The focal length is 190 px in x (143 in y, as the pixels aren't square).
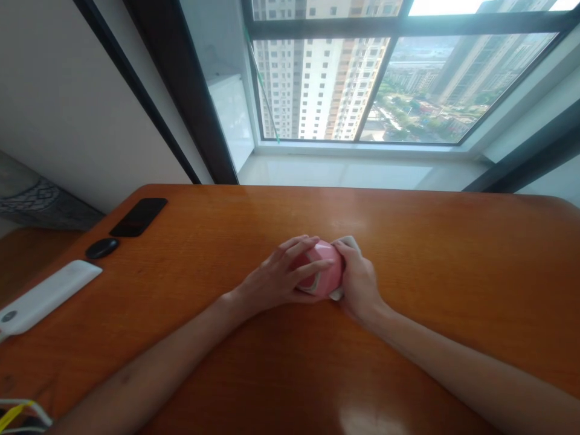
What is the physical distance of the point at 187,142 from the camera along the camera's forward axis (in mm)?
505

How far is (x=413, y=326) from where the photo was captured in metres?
0.232

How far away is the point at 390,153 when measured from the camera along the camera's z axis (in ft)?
6.358

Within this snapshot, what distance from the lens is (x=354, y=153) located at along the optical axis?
6.238 ft

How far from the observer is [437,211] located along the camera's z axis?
1.645ft

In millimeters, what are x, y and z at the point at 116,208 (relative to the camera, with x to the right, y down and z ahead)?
(-502, -35, 518)

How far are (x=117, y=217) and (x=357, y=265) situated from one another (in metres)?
0.615

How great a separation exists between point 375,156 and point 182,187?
1.958 meters

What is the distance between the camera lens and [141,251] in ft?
1.357

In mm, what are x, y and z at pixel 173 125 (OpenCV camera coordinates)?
(-285, -297, 438)

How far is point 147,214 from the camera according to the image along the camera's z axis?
49.4 cm

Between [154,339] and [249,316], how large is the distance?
172mm

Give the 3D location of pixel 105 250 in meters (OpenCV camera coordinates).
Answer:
(-0.423, 0.099, 0.411)

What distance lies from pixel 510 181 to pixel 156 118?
1044 mm

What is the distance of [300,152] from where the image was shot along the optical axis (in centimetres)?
197.6

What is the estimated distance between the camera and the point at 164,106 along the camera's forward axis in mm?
404

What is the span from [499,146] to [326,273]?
2.458 m

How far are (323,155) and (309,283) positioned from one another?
1.972m
